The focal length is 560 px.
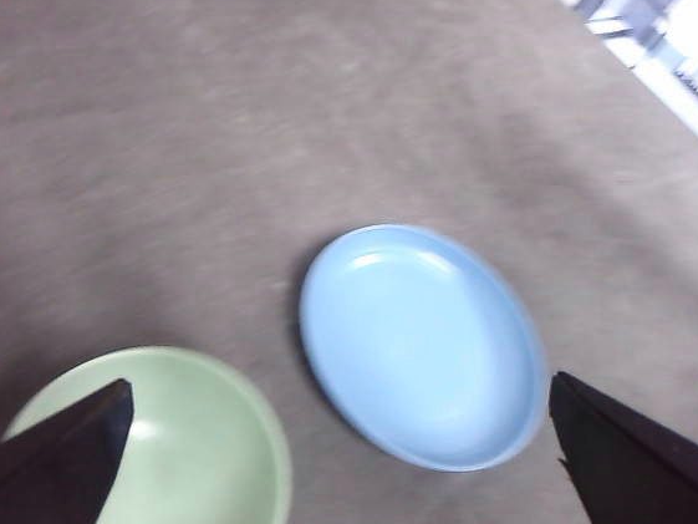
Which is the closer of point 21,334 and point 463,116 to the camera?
point 21,334

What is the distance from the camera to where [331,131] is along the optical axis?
0.558 meters

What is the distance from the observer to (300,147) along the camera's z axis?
1.734 feet

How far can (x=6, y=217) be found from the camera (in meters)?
0.381

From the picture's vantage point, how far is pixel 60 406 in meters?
0.288

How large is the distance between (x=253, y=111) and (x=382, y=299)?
220 millimetres

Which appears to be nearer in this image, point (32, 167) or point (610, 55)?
point (32, 167)

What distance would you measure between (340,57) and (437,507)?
0.469 meters

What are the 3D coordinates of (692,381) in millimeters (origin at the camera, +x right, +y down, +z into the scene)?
(337, 117, 562)

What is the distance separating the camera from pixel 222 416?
0.337 m

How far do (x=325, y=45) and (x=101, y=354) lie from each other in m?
0.429

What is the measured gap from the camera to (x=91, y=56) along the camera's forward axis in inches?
19.13

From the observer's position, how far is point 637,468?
91 millimetres

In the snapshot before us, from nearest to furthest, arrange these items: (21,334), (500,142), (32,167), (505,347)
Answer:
(21,334), (32,167), (505,347), (500,142)

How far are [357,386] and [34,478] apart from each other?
12.71 inches

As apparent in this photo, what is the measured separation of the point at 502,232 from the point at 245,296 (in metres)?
0.285

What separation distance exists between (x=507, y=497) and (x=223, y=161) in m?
0.346

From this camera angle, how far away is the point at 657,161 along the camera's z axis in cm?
78.8

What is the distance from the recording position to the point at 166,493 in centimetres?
33.0

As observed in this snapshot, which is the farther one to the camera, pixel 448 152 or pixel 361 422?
pixel 448 152

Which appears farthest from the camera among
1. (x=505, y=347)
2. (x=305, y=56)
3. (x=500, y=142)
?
(x=500, y=142)

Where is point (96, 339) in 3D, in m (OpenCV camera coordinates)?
(-0.161, 0.049, 0.361)

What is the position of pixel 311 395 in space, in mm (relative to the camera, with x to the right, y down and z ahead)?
(-26, 93, 397)
